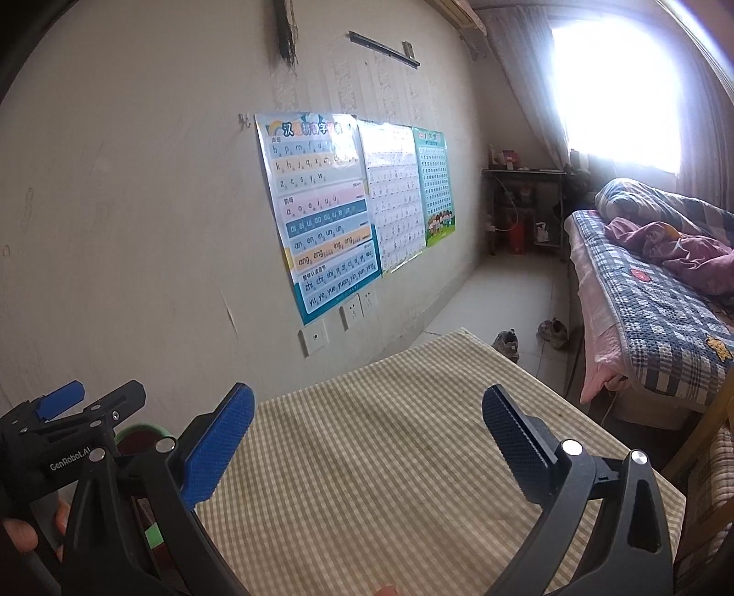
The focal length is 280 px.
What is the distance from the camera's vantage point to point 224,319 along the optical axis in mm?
580

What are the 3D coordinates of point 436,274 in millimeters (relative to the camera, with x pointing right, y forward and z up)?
(352, 1429, 184)

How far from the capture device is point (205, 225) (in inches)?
19.79

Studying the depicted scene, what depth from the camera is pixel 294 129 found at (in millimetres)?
618

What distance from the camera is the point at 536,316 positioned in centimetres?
130.9

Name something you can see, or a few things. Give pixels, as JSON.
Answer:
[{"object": "checked quilt", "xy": [651, 298]}]

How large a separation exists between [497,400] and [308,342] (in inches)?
29.49

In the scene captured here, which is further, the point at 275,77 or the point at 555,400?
the point at 275,77

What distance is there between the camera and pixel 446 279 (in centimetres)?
154.4

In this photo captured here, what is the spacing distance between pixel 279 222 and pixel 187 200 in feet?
0.806

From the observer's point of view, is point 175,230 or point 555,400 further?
point 175,230

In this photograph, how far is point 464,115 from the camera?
1528 mm

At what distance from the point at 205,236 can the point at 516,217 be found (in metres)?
2.291

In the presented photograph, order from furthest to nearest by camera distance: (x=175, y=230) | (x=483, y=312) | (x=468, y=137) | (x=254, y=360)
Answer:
1. (x=468, y=137)
2. (x=483, y=312)
3. (x=254, y=360)
4. (x=175, y=230)

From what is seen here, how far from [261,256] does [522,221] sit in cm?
216.5

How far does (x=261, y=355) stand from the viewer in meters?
0.678

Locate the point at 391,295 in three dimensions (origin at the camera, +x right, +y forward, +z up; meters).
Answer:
(0.092, 1.121, 0.057)

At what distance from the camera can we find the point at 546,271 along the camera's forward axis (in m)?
1.761
